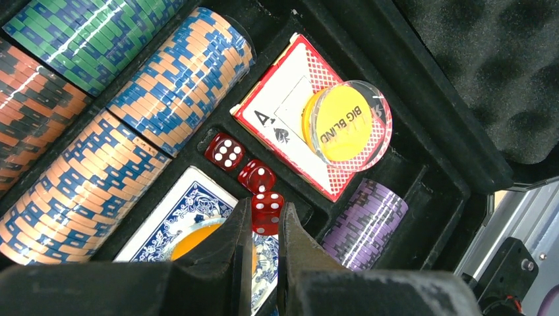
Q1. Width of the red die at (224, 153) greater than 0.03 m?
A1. No

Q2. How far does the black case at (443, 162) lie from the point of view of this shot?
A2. Approximately 8.4 in.

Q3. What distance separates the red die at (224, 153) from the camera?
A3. About 6.4 in from the camera.

